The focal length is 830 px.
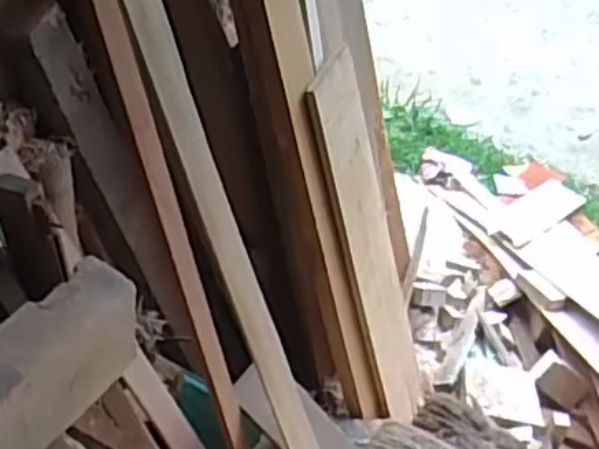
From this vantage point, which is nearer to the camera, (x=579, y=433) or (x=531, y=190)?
(x=579, y=433)

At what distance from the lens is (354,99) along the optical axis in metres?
1.239

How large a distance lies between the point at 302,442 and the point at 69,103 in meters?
0.503

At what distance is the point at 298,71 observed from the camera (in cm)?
110.3

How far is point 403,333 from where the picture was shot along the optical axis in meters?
1.441

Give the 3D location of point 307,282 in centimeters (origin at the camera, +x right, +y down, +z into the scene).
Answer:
(1.3, 9.2, 131.7)

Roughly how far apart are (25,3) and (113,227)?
1.045 feet

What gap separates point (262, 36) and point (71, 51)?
0.235m

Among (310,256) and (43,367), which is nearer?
(43,367)

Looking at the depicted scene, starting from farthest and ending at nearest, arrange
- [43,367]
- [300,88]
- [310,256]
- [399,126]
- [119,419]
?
1. [399,126]
2. [310,256]
3. [300,88]
4. [119,419]
5. [43,367]

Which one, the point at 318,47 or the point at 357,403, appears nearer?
the point at 318,47

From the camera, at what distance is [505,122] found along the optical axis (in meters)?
2.531

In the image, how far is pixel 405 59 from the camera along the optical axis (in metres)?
2.731

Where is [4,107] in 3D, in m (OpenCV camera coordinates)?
(-0.346, -0.138, 0.970)

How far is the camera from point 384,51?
275.5cm

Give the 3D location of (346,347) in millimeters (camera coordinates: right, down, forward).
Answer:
(73, 193, 1308)

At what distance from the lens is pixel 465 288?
1798 mm

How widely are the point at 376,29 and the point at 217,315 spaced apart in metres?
2.038

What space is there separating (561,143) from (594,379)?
1087 millimetres

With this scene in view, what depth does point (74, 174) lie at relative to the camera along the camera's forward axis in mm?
1052

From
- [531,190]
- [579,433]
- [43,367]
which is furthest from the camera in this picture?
[531,190]

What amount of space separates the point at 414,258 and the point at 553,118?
103.2cm

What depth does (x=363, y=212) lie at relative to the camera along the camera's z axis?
4.215 feet
